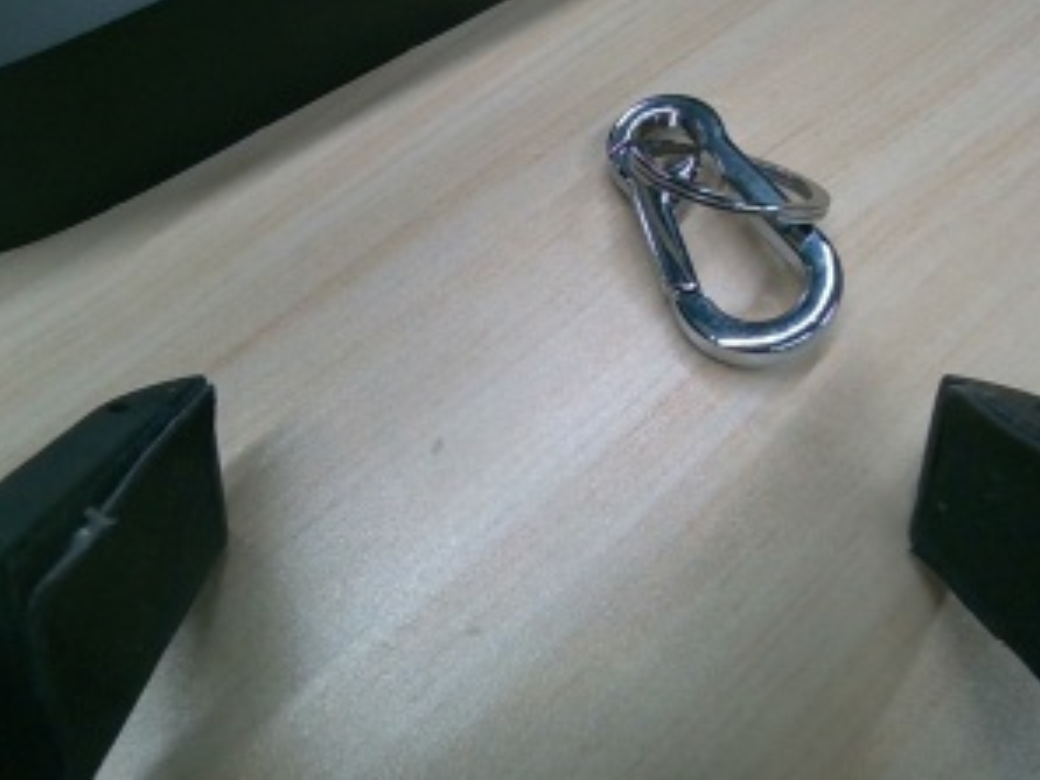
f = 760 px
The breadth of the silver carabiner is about 1.1 inches.
